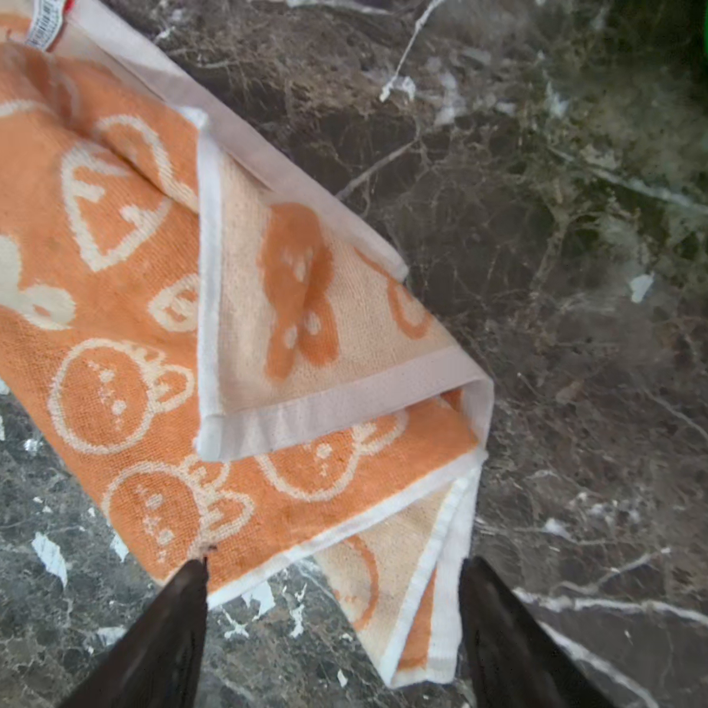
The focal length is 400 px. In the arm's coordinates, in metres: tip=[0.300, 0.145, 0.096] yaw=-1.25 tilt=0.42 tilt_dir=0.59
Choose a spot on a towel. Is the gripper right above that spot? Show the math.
Towel: at (187, 308)
Where the gripper would land: (347, 467)
Gap right in the picture ≈ -0.057 m
Gap up in the picture ≈ 0.063 m
Picture right, in the arm's axes = (cos(yaw), sin(yaw)) = (cos(-1.25), sin(-1.25)) = (0.315, -0.949)
Picture up, in the arm's axes = (-sin(yaw), cos(yaw)) = (0.949, 0.315)
Move = gap right × picture right + gap up × picture up = -0.057 × (0.315, -0.949) + 0.063 × (0.949, 0.315) = (0.042, 0.074) m
Goal = tip + move = (0.300, 0.145) + (0.042, 0.074) = (0.342, 0.219) m
Length of the move = √(0.042² + 0.074²) = 0.085 m
Lined up (within 0.02 m)? 0.085 ≥ 0.02, so no
